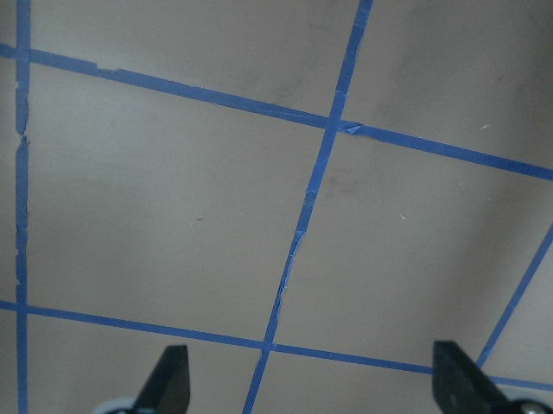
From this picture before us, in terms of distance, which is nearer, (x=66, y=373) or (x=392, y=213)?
(x=392, y=213)

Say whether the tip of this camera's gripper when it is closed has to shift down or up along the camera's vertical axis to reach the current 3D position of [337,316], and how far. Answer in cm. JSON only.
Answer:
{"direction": "down", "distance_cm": 5.2}

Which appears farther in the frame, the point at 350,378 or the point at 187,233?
the point at 350,378

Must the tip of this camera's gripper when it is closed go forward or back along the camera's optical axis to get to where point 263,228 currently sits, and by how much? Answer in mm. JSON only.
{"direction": "forward", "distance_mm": 204}

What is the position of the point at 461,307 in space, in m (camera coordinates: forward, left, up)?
(0.411, -0.189, -0.102)

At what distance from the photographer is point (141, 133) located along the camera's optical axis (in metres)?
0.326

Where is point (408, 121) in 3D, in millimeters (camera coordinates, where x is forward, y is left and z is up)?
(333, -108, 73)

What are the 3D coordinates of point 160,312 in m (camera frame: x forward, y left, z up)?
(0.395, 0.116, -0.103)

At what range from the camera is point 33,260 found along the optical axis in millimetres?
367

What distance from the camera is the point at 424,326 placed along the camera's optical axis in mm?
418

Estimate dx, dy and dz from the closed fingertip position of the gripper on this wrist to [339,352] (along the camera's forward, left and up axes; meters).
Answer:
(0.266, -0.053, -0.095)

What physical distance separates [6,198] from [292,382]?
334 mm

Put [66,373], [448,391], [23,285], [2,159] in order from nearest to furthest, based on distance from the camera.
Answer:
1. [448,391]
2. [2,159]
3. [23,285]
4. [66,373]

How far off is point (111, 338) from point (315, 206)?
0.246 metres

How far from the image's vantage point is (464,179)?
35.6 cm

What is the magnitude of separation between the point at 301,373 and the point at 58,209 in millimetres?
295

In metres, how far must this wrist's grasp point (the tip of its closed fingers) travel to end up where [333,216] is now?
0.213

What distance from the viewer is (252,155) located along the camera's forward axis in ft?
1.108

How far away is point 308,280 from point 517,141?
222mm

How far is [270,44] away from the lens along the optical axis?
30.5 cm

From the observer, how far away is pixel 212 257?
0.374m

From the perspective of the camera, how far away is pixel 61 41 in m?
0.297

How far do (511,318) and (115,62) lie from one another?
44.9cm

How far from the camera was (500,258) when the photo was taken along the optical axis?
0.390 meters

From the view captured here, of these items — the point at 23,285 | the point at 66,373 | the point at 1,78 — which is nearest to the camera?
the point at 1,78

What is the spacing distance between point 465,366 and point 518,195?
295mm

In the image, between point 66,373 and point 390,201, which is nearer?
point 390,201
